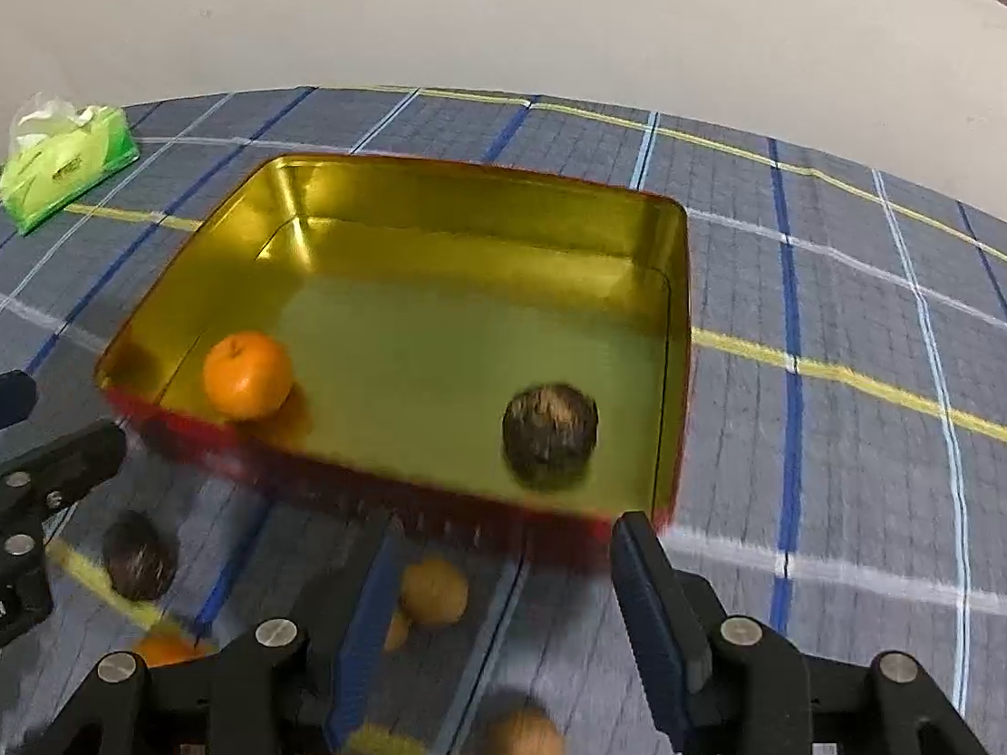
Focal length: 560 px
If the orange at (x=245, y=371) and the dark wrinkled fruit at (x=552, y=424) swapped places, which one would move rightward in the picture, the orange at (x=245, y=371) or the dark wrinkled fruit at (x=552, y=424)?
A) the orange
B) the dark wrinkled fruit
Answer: A
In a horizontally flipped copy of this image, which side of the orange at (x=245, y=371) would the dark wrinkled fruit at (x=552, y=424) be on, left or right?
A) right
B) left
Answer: B
